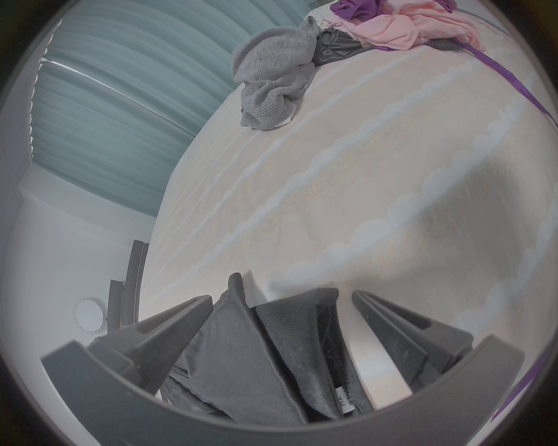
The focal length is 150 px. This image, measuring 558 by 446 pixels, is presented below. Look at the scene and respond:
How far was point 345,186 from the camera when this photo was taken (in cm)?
10.6

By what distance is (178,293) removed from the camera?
0.249 metres

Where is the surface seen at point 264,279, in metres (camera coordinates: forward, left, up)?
(0.126, 0.011, -0.049)

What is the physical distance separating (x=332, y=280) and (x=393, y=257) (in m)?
0.040

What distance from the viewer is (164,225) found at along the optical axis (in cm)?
56.4

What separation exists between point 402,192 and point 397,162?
2.5cm

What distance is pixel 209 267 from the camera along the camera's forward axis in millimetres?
191

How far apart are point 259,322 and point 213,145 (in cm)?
49.3

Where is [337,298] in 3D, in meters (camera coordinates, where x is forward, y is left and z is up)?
(0.085, -0.037, -0.048)

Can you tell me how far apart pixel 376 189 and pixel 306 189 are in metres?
0.057

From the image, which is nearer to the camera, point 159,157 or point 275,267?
point 275,267

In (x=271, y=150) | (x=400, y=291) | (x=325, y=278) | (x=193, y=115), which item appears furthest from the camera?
(x=193, y=115)

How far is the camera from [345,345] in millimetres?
69

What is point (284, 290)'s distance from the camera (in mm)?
110

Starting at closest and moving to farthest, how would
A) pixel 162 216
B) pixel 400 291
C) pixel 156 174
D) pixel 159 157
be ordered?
pixel 400 291 → pixel 162 216 → pixel 159 157 → pixel 156 174

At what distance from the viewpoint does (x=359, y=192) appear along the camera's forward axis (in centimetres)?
9.7

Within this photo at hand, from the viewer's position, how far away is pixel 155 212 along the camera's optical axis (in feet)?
6.751

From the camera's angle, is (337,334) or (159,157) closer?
(337,334)

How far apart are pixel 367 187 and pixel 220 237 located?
17.8cm

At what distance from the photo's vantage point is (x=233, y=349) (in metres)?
0.116

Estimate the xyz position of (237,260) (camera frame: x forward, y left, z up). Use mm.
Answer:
(157, 44, -40)

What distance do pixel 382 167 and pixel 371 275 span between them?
74 millimetres

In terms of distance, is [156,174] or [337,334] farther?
[156,174]
